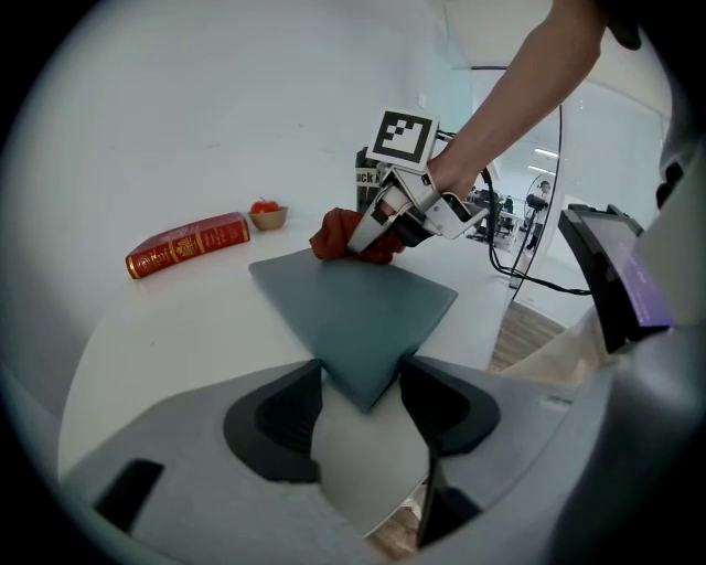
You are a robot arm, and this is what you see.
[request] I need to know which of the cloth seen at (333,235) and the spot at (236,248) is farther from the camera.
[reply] spot at (236,248)
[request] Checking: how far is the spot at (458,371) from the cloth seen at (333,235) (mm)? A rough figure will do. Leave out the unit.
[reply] 202
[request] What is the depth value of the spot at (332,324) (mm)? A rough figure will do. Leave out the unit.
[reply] 120
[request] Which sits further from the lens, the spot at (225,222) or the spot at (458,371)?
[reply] spot at (225,222)
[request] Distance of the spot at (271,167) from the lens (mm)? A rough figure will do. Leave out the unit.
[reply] 434
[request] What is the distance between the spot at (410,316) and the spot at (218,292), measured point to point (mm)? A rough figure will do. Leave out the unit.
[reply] 231
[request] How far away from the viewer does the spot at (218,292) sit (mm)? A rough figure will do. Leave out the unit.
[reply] 184
